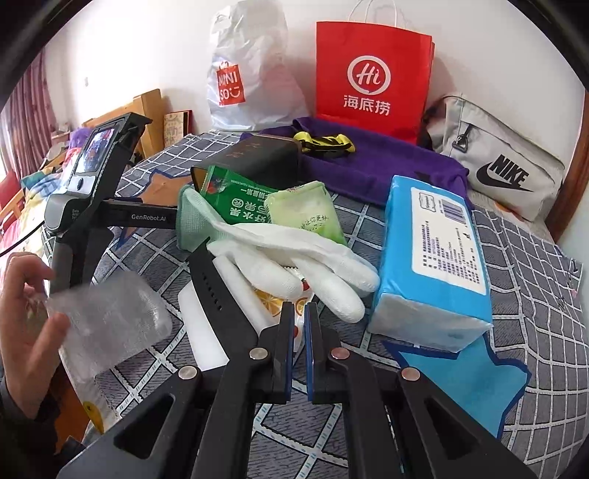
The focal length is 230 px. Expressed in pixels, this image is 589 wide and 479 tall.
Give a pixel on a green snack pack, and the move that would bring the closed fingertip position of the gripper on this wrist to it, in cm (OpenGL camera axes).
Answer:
[235,199], offset (-6.0, 8.4, -7.2)

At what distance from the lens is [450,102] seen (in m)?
0.295

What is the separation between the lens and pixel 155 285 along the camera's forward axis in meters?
0.181

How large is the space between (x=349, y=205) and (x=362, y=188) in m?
0.027

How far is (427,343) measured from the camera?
143mm

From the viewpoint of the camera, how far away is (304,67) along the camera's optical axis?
446 millimetres

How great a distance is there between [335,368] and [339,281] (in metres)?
0.068

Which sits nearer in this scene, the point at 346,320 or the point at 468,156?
the point at 346,320

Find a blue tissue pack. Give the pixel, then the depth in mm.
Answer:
(434, 258), 137 mm

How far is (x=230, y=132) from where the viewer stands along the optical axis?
1.556ft

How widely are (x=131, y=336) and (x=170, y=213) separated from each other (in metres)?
0.119

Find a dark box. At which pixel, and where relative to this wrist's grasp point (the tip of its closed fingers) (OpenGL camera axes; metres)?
[265,158], offset (-0.037, 0.137, -0.102)

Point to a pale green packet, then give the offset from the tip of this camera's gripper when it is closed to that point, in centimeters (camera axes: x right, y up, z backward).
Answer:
(305, 213), offset (0.4, 6.7, -5.7)

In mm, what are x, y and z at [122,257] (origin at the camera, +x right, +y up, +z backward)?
(-203, -7, -204)

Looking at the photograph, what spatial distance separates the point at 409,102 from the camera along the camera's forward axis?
324mm

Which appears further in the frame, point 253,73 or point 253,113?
point 253,113

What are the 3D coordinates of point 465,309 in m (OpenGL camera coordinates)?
(0.105, -0.037, -0.111)

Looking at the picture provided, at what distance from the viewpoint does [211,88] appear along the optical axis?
417mm

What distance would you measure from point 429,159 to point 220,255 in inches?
15.83

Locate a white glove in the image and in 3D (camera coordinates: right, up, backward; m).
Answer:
(305, 258), at (0.004, -0.005, -0.150)

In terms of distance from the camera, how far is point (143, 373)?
4.93 inches

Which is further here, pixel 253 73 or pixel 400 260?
pixel 253 73
